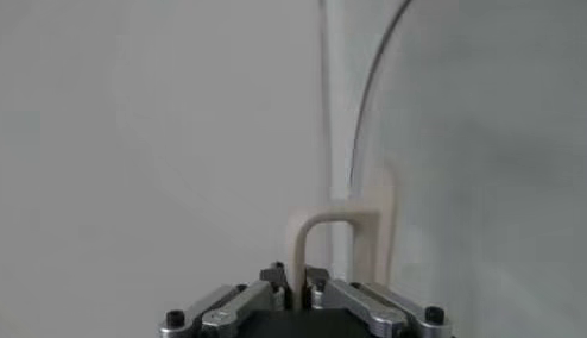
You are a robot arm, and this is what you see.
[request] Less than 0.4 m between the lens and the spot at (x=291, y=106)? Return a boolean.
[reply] False
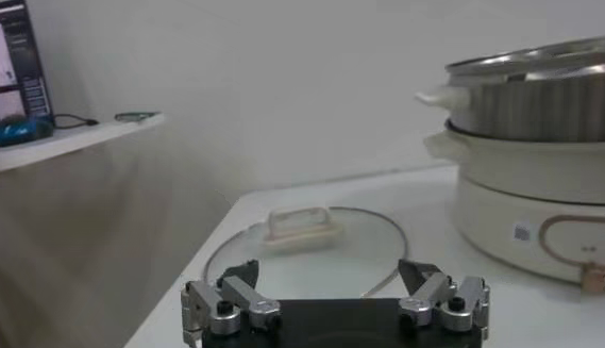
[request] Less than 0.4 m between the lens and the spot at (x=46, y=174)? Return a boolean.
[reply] False
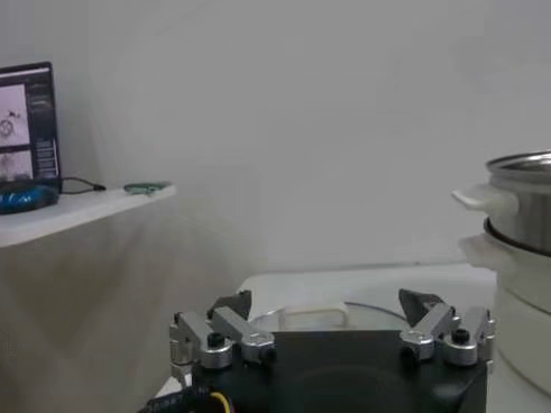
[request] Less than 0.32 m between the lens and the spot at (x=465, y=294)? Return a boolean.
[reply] False
